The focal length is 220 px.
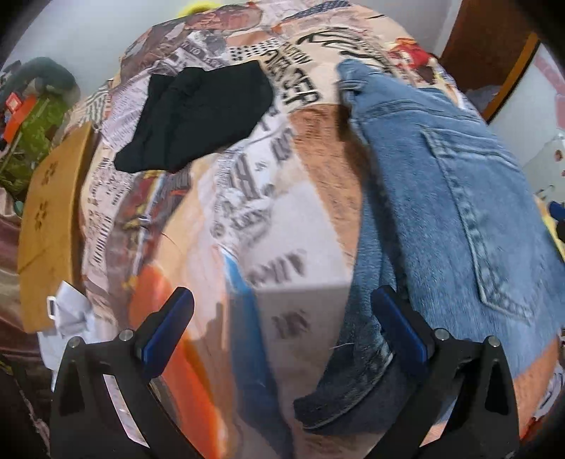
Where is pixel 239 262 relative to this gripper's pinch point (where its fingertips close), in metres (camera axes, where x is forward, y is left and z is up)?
(0.042, 0.035, 0.007)

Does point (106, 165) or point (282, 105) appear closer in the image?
point (282, 105)

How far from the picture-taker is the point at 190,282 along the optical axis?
0.194 meters

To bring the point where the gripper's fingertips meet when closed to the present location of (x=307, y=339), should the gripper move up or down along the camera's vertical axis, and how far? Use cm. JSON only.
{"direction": "down", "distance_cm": 2.7}

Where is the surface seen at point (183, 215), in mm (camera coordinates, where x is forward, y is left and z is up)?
(235, 116, 15)

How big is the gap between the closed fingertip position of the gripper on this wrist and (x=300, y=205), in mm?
58

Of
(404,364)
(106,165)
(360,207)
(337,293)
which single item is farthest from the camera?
(106,165)

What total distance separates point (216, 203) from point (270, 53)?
0.383 meters

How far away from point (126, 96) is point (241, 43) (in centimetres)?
28.5

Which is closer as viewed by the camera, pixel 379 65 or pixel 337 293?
pixel 337 293

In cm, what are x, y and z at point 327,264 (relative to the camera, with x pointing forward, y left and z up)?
(12.5, -2.6, -2.1)

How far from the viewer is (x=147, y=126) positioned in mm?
279

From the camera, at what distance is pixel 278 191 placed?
0.177m

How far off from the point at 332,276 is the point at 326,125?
155 mm

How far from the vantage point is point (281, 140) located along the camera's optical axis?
214mm

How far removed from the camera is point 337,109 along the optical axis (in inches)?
7.99

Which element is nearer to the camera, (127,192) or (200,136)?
(127,192)

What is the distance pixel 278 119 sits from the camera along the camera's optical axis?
22.0 centimetres

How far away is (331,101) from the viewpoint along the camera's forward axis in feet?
0.668

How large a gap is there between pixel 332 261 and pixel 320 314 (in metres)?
0.031

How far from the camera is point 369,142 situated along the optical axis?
5.78 inches

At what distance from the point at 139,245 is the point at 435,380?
0.973ft

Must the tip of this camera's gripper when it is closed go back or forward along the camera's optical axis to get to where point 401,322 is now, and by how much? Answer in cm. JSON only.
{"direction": "back", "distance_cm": 6.1}

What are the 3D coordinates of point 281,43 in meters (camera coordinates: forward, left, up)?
(0.365, 0.004, 0.423)

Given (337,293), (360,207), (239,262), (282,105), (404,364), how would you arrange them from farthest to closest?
1. (282,105)
2. (239,262)
3. (360,207)
4. (337,293)
5. (404,364)

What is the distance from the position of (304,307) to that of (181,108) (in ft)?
1.199

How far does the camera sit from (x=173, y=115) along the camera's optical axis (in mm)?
294
